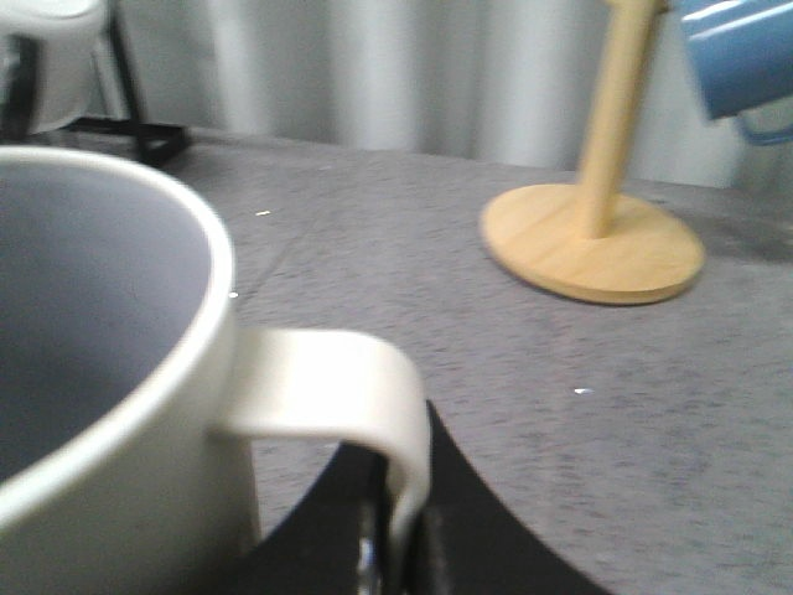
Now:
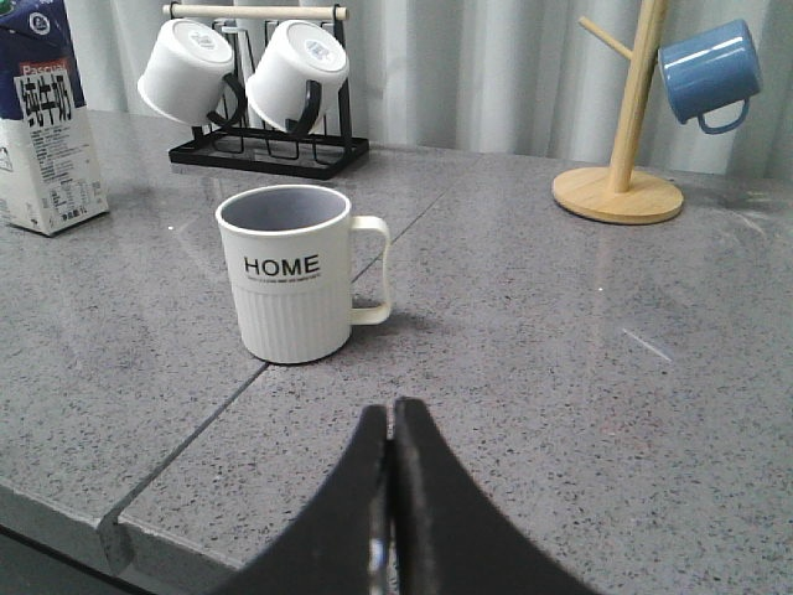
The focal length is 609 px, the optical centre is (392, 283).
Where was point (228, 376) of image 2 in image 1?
out of view
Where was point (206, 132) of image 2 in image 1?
out of view
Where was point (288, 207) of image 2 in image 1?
out of view
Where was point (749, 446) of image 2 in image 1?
out of view
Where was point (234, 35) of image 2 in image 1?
out of view
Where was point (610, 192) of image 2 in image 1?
[581, 239]
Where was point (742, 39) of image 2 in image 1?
out of view
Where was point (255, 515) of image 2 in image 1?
out of view
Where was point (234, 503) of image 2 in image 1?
out of view
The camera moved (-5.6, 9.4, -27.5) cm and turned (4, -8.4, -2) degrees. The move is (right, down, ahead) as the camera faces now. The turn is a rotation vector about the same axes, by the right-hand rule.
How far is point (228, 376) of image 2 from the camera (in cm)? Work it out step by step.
Match in image 1: out of view, so can't triangulate
Depth ≈ 38.8 cm
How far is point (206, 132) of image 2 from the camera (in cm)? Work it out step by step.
Match in image 1: out of view, so can't triangulate
Depth ≈ 85.1 cm
